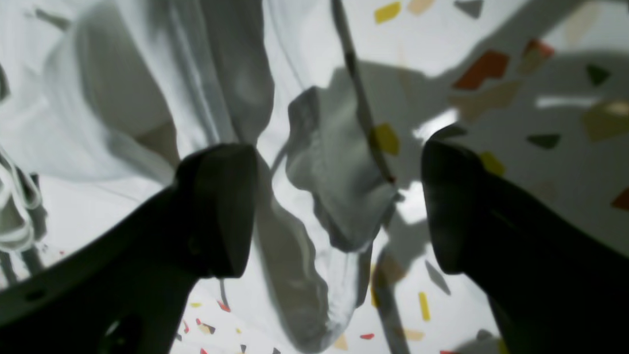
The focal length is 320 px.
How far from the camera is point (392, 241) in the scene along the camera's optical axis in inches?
5.89

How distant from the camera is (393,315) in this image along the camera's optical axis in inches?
6.30

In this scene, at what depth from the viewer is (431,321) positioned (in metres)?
0.151

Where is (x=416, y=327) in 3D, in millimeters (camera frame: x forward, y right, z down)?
(155, 52, 76)

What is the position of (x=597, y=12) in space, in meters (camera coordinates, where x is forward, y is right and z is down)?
(0.094, 0.092, -0.053)

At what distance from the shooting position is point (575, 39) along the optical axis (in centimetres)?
9.8

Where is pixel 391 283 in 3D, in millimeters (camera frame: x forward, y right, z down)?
(156, 39, 53)

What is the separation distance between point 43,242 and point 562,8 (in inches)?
16.80

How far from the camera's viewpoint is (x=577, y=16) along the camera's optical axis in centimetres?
9.7

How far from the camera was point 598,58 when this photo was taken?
9.4 centimetres

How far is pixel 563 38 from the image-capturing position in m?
0.099

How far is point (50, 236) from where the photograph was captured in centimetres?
30.4

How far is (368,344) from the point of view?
173 millimetres
